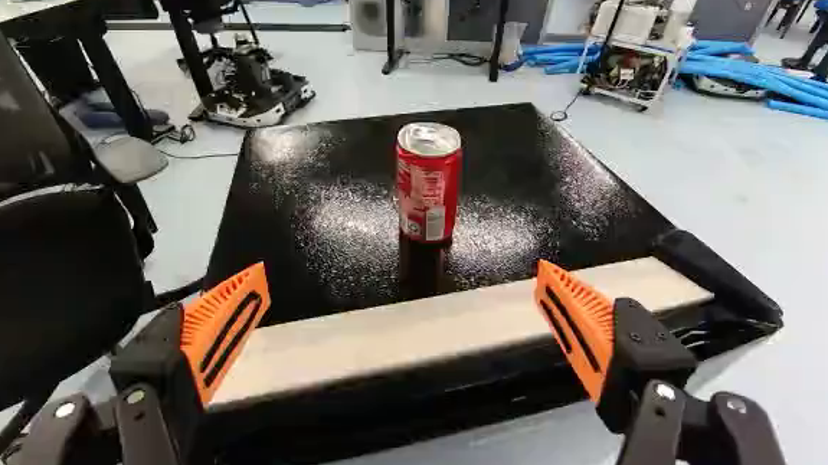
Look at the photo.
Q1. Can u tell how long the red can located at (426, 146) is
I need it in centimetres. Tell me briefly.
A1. Roughly 11.3 centimetres.

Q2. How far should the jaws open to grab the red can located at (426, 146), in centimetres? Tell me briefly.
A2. Roughly 5.4 centimetres.

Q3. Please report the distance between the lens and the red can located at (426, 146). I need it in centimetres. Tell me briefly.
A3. That's 29.0 centimetres.

